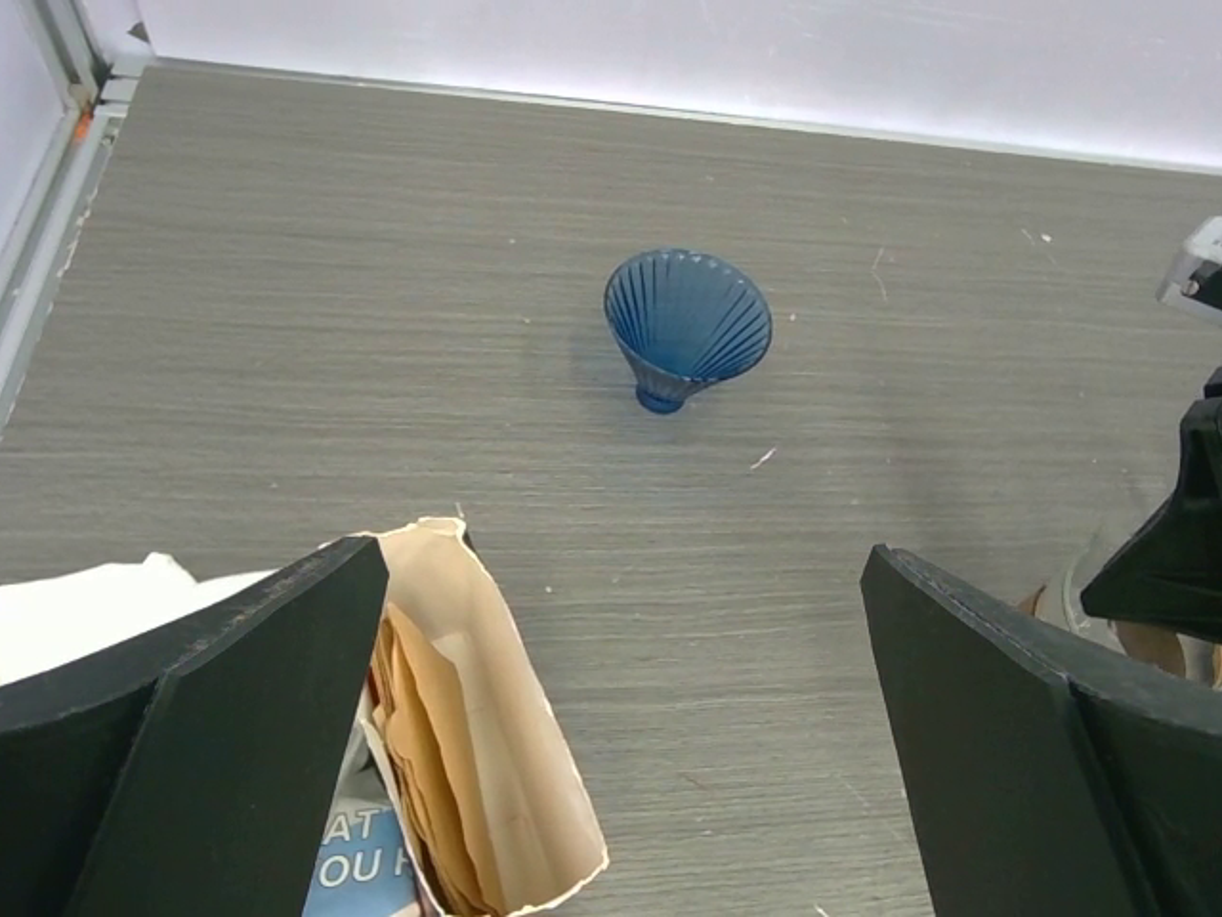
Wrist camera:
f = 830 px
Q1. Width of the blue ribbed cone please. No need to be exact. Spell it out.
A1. nine centimetres

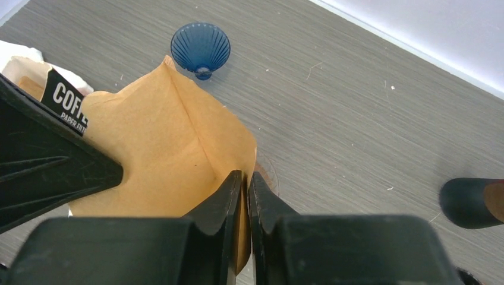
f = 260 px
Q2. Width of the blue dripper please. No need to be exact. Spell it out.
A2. nine centimetres

